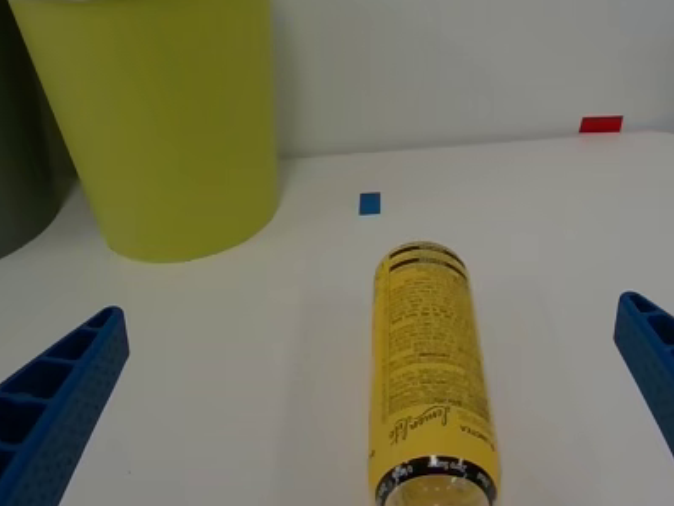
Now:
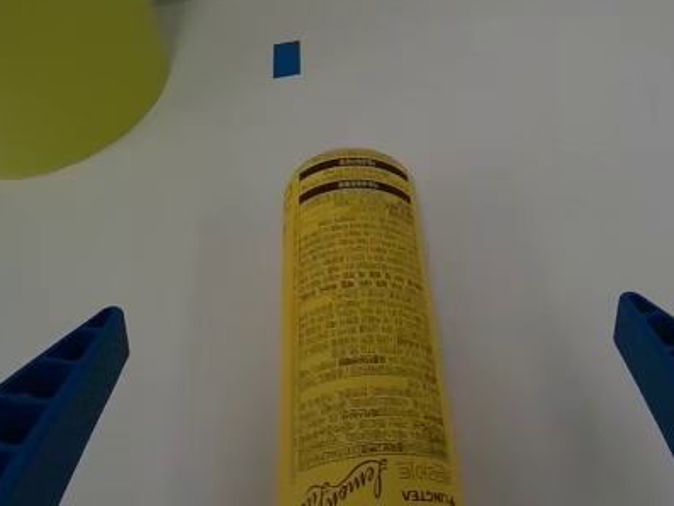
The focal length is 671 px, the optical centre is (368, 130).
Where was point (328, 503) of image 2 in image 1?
[410, 427]
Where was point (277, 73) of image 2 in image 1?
[362, 212]
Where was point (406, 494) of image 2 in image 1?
[463, 428]
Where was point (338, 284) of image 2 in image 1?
[418, 313]
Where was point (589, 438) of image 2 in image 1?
[593, 457]
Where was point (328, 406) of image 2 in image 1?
[411, 377]
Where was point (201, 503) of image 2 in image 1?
[299, 474]
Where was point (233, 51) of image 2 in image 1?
[329, 195]
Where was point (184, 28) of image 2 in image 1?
[291, 177]
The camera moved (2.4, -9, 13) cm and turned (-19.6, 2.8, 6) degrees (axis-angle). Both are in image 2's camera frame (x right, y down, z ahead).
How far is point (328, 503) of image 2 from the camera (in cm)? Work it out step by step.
Match in image 1: (410, 427)
Lens distortion: small
Without the rotation = (410, 427) rotated by (19.6, -2.8, -6) degrees = (392, 176)
Disparity in y = 176 - 503 = -327 px
Pixels from centre = 176 - 130 = 46 px
Depth = (focal length * move down - pixels from centre * move ahead) / disparity = (671 * (-9) - 46 * 13) / (-327) = (-6039 - 598) / (-327) = -6637 / (-327) = 20.3 cm
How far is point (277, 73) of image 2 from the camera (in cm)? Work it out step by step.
Match in image 1: (362, 212)
Lens distortion: small
Without the rotation = (362, 212) rotated by (19.6, -2.8, -6) degrees = (325, -18)
Disparity in y = -18 - 73 = -91 px
Pixels from centre = -18 - 130 = -148 px
Depth = (focal length * move down - pixels from centre * move ahead) / disparity = (671 * (-9) - (-148) * 13) / (-91) = (-6039 - (-1924)) / (-91) = -4115 / (-91) = 45.2 cm
